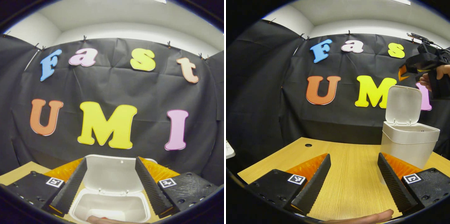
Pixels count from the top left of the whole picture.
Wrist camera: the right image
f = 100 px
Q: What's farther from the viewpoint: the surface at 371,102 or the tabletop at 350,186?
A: the surface at 371,102
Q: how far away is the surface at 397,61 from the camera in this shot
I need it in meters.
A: 0.699 meters
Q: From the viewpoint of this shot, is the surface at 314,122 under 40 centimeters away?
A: no
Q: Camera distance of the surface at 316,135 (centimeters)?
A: 77.8 centimeters
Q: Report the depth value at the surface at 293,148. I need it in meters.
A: 0.564 meters
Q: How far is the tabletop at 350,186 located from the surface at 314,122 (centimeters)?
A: 59.8 centimeters
